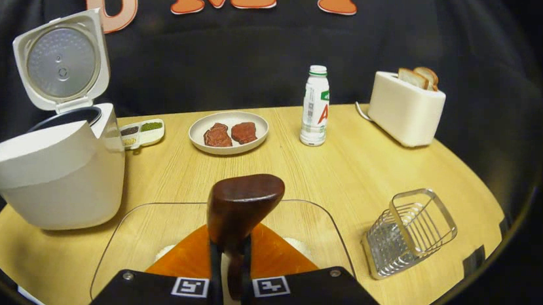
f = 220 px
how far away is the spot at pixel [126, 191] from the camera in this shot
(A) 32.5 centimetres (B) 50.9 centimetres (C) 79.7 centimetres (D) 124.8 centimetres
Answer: A
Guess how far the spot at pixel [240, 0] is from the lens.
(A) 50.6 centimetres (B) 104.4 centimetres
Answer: A
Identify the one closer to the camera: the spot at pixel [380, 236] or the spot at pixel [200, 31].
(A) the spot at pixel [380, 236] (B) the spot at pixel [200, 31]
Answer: A
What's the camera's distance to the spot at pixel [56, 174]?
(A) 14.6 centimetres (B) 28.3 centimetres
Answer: A
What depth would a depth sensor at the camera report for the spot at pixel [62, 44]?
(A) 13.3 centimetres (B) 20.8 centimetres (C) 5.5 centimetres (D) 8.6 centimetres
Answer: B
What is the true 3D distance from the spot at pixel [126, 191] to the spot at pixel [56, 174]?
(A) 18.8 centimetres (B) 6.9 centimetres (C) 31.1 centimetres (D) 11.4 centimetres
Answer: A
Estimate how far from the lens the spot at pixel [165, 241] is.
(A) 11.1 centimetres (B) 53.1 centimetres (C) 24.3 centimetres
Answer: C
